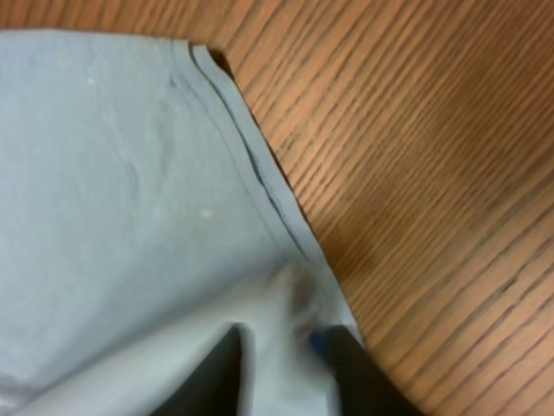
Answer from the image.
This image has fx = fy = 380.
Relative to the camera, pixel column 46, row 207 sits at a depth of 9.1 inches.
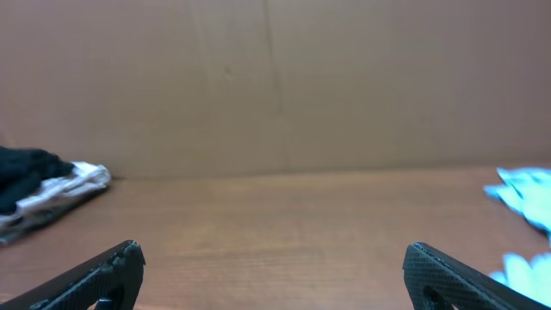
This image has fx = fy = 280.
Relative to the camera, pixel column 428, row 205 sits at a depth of 18.4 inches.
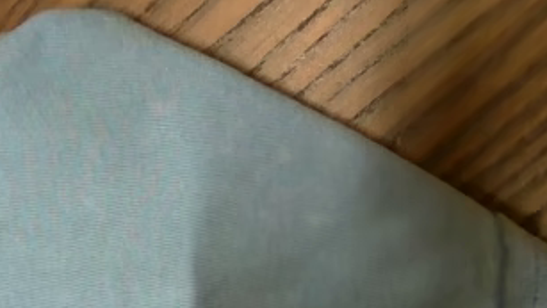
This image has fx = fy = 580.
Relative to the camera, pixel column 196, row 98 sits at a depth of 5.2 inches.
